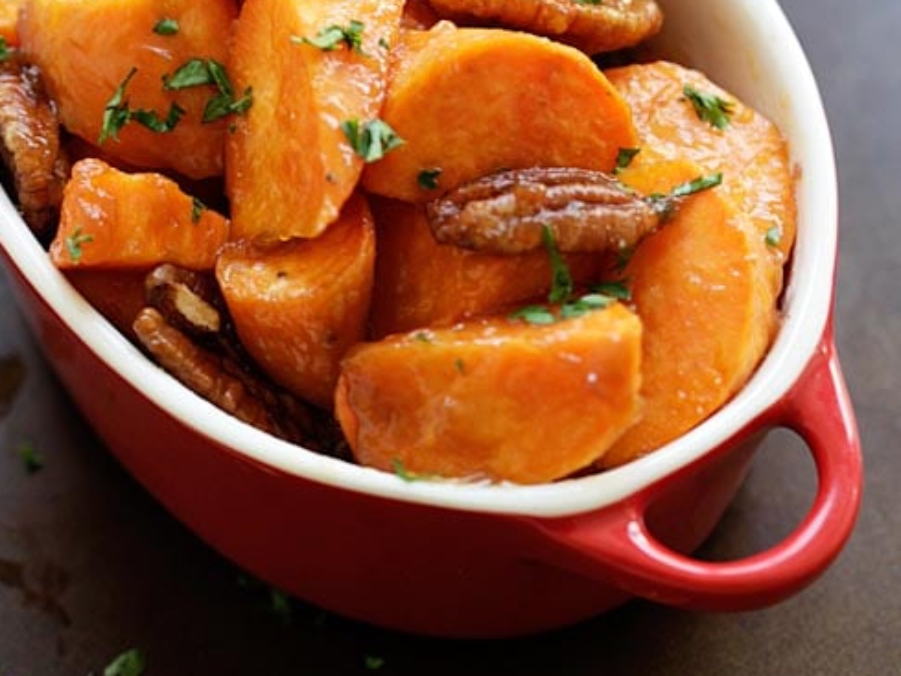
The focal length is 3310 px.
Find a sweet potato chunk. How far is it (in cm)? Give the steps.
Pixel: (494, 396)
Opposite edges: (339, 415), (638, 378)
Apparent size = √((638 − 339)² + (415 − 378)²) = 301 px
Physical size ≈ 3.5 cm
Depth = focal length × physical size / apparent size = 3310 × 3.5 / 301 = 38.5 cm
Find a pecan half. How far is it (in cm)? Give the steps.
Pixel: (542, 207)
Opposite edges: (426, 212), (677, 207)
Apparent size = √((677 − 426)² + (212 − 207)²) = 251 px
Physical size ≈ 3.0 cm
Depth = focal length × physical size / apparent size = 3310 × 3.0 / 251 = 39.6 cm
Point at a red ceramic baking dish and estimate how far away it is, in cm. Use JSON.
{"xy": [242, 463], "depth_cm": 39.7}
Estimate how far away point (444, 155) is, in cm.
40.5
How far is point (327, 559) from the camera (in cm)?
41.3
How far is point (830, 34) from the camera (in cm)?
50.3
